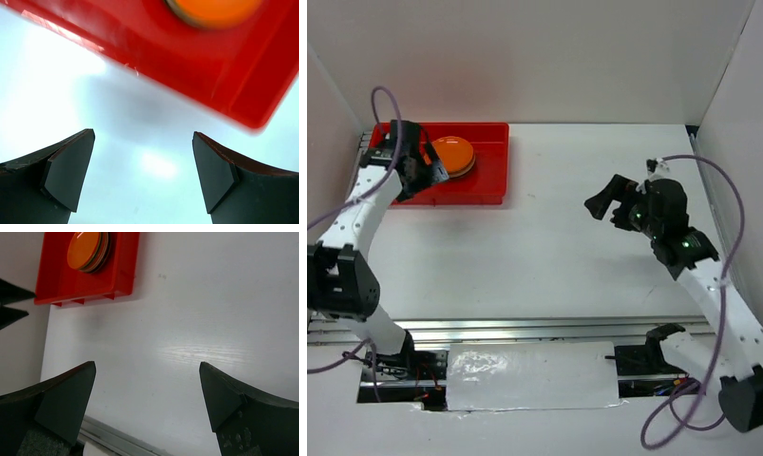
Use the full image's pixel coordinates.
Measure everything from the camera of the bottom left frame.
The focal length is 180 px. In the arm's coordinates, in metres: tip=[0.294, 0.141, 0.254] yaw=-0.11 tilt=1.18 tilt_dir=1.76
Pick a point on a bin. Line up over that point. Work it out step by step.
Bin: at (121, 278)
Where the gripper would land: (223, 375)
Gap right in the image: about -0.203 m
Gap up in the image: about 0.231 m
Image right, in the arm's axes = (cos(yaw), sin(yaw)) = (cos(-0.11), sin(-0.11)) = (0.994, -0.110)
Image up, in the arm's axes = (-sin(yaw), cos(yaw)) = (0.110, 0.994)
Move = gap right * image right + gap up * image up = -0.203 * (0.994, -0.110) + 0.231 * (0.110, 0.994) = (-0.176, 0.252) m
Goal = tip + move = (0.294, 0.141) + (-0.176, 0.252) = (0.118, 0.393) m
Length of the move = sqrt((-0.176)^2 + 0.252^2) = 0.307 m
Lined up already (within 0.02 m)? 0.307 >= 0.02, so no
